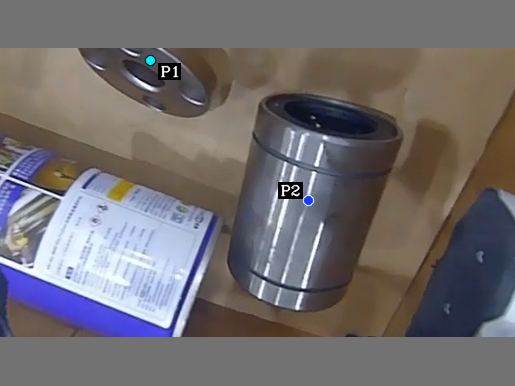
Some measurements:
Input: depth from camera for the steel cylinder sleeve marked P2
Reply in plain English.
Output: 15.7 centimeters from the camera.
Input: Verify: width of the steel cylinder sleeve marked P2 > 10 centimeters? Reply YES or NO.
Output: NO
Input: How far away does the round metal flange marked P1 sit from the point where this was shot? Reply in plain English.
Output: Maybe 16.6 centimeters.
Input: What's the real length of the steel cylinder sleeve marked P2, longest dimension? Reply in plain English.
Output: I'd say 8.2 centimeters.
